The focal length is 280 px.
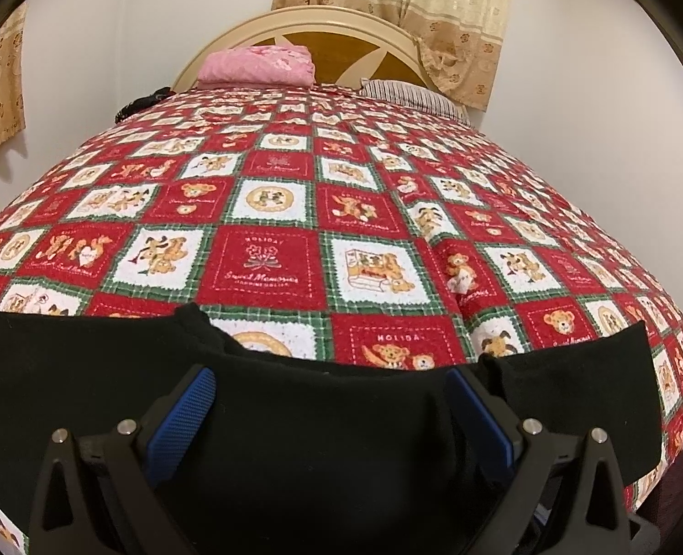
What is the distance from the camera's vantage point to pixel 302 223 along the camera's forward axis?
256mm

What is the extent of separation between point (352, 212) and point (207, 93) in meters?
1.055

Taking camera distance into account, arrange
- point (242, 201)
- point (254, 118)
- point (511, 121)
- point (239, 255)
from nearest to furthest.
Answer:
1. point (239, 255)
2. point (242, 201)
3. point (254, 118)
4. point (511, 121)

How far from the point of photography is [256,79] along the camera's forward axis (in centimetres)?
98.6

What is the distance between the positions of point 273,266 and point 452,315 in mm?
144

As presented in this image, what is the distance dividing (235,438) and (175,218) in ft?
0.721

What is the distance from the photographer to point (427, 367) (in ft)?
0.551

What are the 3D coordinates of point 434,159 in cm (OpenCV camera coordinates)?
(19.1, -24.1, 51.4)

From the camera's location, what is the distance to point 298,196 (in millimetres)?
289

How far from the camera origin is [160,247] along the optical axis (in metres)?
0.203

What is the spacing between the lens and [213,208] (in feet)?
0.831

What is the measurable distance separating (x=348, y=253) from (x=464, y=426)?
0.579 ft

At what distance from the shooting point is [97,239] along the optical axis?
197 millimetres

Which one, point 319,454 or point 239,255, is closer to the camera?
point 319,454

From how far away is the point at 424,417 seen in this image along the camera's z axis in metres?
0.109

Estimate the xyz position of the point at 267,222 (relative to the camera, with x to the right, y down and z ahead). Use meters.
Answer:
(-0.068, -0.052, 0.250)

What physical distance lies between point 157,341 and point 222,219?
6.12 inches

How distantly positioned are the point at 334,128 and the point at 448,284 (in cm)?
46.5

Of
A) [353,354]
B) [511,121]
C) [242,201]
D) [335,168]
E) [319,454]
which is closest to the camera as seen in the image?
[319,454]

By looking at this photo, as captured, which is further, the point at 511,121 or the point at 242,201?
the point at 511,121

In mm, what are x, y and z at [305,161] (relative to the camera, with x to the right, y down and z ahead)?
(-48, -158, 356)

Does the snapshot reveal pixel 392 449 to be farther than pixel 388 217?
No

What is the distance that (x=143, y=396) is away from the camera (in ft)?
0.305
